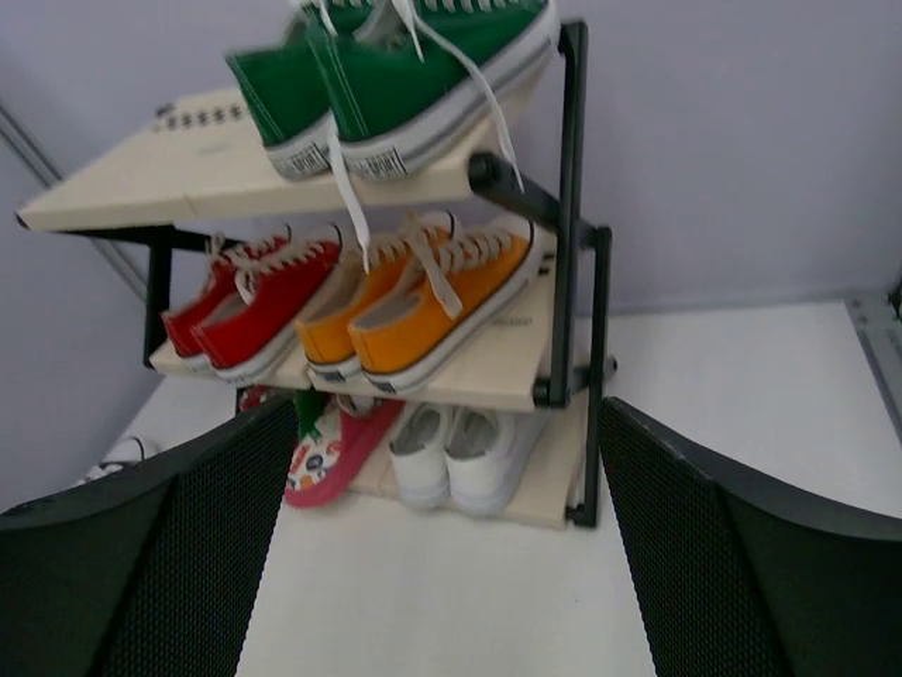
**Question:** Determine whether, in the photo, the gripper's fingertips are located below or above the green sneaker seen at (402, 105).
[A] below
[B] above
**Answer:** A

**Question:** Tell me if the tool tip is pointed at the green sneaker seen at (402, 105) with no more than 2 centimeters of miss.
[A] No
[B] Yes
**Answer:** A

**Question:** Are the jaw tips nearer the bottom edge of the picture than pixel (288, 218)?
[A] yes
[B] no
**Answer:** A

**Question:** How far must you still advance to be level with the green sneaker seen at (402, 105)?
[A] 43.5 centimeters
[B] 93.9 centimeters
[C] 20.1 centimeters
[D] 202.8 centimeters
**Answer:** C

